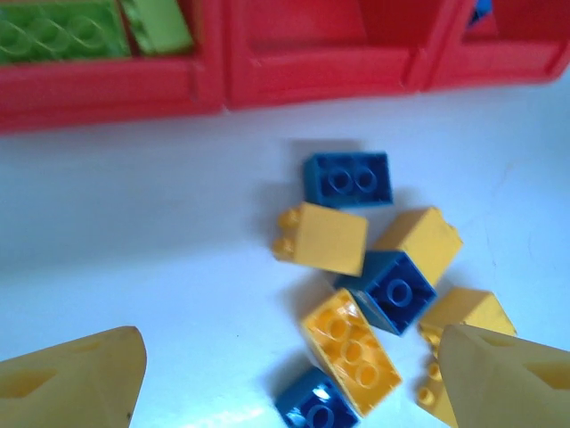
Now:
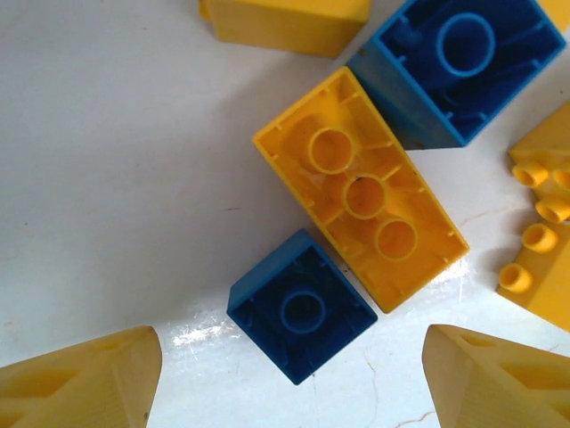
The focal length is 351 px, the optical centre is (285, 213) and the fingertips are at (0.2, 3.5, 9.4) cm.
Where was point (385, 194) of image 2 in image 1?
[362, 351]
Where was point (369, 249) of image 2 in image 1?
[354, 381]
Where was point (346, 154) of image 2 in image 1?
[345, 330]
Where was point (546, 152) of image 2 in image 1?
[436, 328]
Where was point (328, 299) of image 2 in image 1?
[334, 410]
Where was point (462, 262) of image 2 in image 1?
[399, 386]
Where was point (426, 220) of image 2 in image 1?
[381, 365]
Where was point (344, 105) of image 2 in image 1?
[345, 306]
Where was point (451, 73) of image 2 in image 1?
[394, 304]
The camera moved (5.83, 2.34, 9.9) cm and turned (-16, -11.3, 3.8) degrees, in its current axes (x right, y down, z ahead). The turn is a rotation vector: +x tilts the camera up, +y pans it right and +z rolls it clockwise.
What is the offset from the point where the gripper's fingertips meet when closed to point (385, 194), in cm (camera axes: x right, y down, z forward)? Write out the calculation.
In image 1: (362, 351)
Lens distortion: small
With the camera's turn undone = (362, 351) rotated by (16, 11.3, -3.8) degrees = (437, 244)
Shift in x = 437 - 385 = 52 px
Pixels from centre = 437 - 285 = 152 px
Depth = (focal length · move right - pixels from centre · move ahead) / shift = (351 · 5.83 - 152 · 9.9) / 52 = (2046.33 - 1504.8) / 52 = 541.53 / 52 = 10.4 cm
Right of the camera = (x - centre x) · depth / focal length = (385 - 285) · 10.4 / 351 = 3.0 cm
Down from the camera = (y - centre y) · depth / focal length = (194 - 213) · 10.4 / 351 = -0.6 cm
From the fingertips = (right, down, depth) - fingertips = (3.0, -0.6, 10.4) - (0.2, 3.5, 9.4) = (2.8, -4.1, 1.0) cm
Would the fingertips close on that exact spot? no
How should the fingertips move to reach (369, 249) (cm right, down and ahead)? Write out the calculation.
In image 1: (354, 381)
Lens distortion: small
With the camera's turn undone = (354, 381) rotated by (16, 11.3, -3.8) degrees = (428, 271)
Shift in x = 428 - 369 = 59 px
Pixels from centre = 428 - 285 = 143 px
Depth = (focal length · move right - pixels from centre · move ahead) / shift = (351 · 5.83 - 143 · 9.9) / 59 = (2046.33 - 1415.7) / 59 = 630.63 / 59 = 10.7 cm
Right of the camera = (x - centre x) · depth / focal length = (369 - 285) · 10.7 / 351 = 2.6 cm
Down from the camera = (y - centre y) · depth / focal length = (249 - 213) · 10.7 / 351 = 1.1 cm
From the fingertips = (right, down, depth) - fingertips = (2.6, 1.1, 10.7) - (0.2, 3.5, 9.4) = (2.4, -2.4, 1.3) cm
Would the fingertips close on that exact spot? no
